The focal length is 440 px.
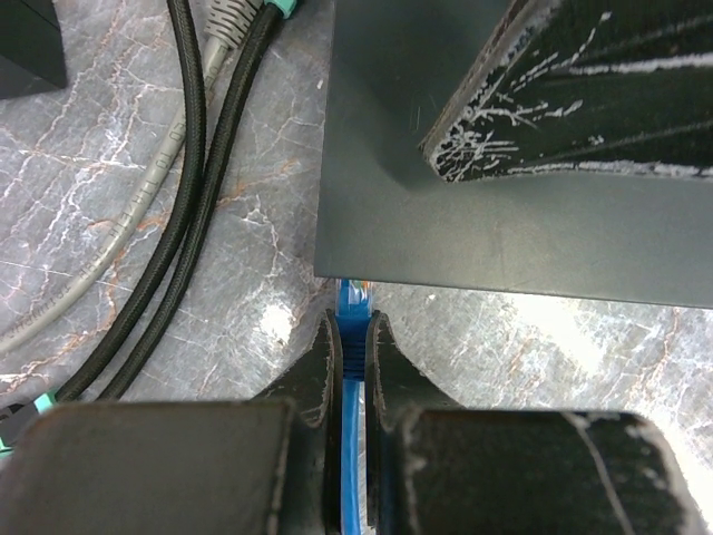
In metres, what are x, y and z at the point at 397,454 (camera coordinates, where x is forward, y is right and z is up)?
(0.035, 0.003, -0.015)

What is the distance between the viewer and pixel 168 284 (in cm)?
15.2

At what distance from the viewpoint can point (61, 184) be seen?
0.483 feet

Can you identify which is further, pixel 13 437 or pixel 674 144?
pixel 13 437

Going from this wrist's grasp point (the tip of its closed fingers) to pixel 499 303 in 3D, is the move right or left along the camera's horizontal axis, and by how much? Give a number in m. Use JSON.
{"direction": "right", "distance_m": 0.050}

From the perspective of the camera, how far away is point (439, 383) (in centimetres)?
15.8

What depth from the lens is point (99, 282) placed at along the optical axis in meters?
0.151

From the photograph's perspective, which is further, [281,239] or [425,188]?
[281,239]

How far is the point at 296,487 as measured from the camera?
4.5 centimetres

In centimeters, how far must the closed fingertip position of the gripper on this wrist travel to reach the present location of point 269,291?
3.3

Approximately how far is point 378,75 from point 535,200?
0.191ft

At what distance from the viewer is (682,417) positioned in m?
0.162

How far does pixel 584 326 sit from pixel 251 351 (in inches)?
4.73

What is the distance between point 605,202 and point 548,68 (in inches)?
2.76

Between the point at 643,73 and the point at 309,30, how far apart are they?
11.0 centimetres

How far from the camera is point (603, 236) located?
12.9cm

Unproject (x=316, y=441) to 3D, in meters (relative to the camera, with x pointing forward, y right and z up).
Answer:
(0.045, -0.005, -0.018)

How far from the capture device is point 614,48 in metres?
0.066

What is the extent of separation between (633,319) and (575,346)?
0.076ft

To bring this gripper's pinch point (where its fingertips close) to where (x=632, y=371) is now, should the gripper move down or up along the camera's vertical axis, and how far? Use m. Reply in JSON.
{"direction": "down", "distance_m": 0.019}

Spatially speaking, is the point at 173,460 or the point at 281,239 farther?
the point at 281,239

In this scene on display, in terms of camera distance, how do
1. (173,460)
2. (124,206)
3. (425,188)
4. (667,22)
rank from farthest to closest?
(124,206) > (425,188) > (667,22) > (173,460)

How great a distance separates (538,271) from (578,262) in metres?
0.012

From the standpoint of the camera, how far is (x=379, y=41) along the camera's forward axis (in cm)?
12.4

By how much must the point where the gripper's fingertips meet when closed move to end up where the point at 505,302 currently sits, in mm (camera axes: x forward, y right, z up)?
(6, 52, 7)

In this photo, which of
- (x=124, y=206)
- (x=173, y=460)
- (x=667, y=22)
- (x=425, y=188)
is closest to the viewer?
(x=173, y=460)

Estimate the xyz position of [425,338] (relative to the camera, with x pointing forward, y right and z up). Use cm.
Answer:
(15.6, 2.2, -2.5)
